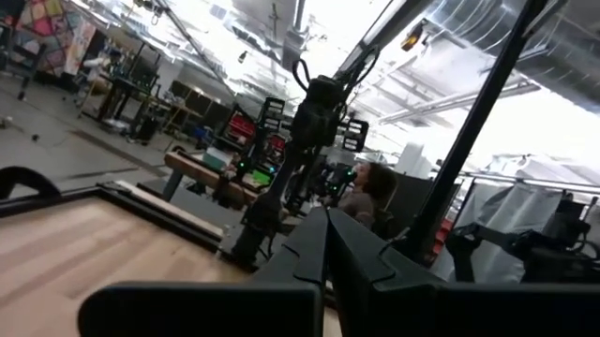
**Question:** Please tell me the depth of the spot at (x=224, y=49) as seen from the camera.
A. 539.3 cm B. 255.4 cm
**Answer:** A

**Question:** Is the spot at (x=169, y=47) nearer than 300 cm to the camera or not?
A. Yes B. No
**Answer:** B

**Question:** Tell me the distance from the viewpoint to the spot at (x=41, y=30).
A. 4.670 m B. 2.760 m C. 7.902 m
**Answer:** A

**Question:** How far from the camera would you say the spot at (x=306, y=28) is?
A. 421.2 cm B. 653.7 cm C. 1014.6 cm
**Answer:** A

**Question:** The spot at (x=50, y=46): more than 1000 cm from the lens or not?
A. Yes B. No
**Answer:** B

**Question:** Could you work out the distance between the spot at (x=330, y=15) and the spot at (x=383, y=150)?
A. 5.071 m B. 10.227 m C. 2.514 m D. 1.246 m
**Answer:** C

